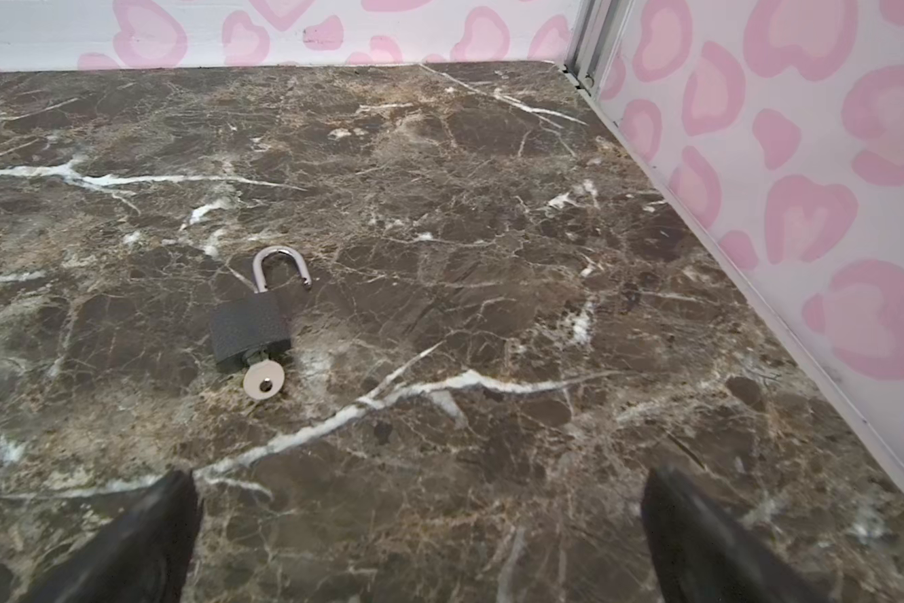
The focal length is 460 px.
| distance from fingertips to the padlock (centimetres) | 13.7 |
